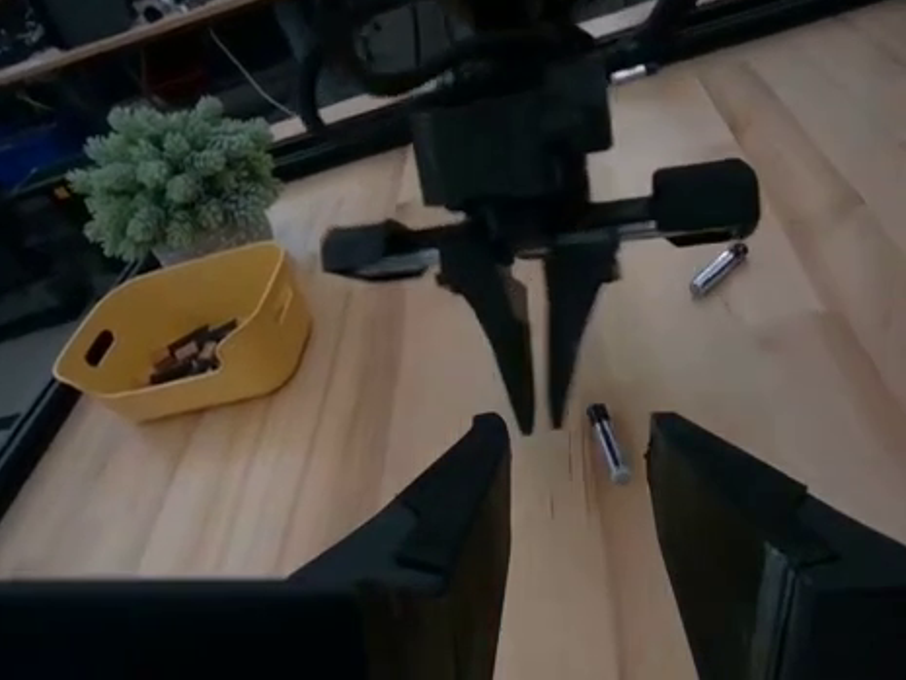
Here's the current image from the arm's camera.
Getting the small dark cylindrical battery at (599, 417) to the yellow bin at (219, 289) means moving it which way on screen, right or left? left
If the yellow bin at (219, 289) were pushed to the small dark cylindrical battery, would it move closer to the viewer or farther from the viewer? closer
Is the width of the yellow bin at (219, 289) small enough for fingers that open to 7 cm? nope
If the yellow bin at (219, 289) were slid to the small dark cylindrical battery, which way would it move in the image, down or up? down
